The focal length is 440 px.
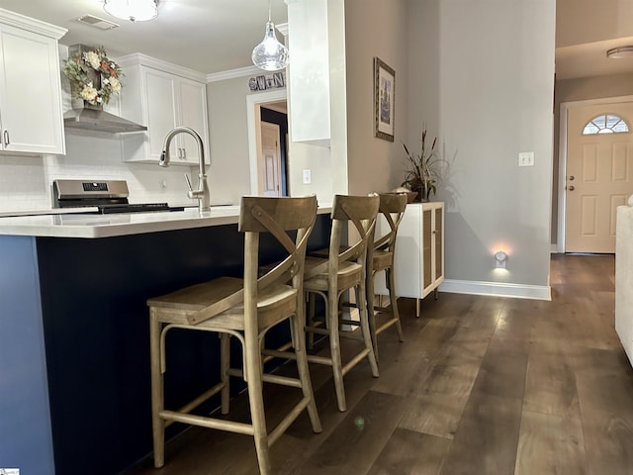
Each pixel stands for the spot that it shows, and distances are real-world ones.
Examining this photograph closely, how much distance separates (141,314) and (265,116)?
17.9 ft

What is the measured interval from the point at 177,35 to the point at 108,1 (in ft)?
4.81

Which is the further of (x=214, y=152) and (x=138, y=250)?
(x=214, y=152)

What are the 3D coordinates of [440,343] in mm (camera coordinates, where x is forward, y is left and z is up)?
(2627, -743, -636)

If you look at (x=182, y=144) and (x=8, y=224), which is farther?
(x=182, y=144)

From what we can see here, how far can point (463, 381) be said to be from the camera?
2105 mm

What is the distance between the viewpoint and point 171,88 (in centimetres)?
489

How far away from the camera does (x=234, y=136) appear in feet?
17.2

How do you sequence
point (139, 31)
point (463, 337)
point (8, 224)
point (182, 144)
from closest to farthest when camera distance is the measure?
point (8, 224), point (463, 337), point (139, 31), point (182, 144)

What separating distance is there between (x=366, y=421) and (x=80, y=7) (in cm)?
359

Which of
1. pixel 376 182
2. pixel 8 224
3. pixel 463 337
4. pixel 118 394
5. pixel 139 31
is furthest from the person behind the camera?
pixel 139 31

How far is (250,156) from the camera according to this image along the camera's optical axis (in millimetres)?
5141

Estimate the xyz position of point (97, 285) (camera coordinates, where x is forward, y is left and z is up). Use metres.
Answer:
(1.37, 0.69, -0.15)

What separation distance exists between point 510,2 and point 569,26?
129 centimetres

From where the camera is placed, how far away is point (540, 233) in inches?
142

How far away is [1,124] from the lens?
11.2 feet

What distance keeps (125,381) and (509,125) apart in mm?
3426

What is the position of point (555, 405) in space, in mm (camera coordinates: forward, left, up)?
(1862, -1013, -711)

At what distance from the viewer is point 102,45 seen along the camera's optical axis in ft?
13.9

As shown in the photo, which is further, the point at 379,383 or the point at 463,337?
the point at 463,337

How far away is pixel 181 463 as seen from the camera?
1.51 metres

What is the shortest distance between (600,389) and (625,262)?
64 centimetres

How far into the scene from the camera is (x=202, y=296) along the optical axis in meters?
1.47
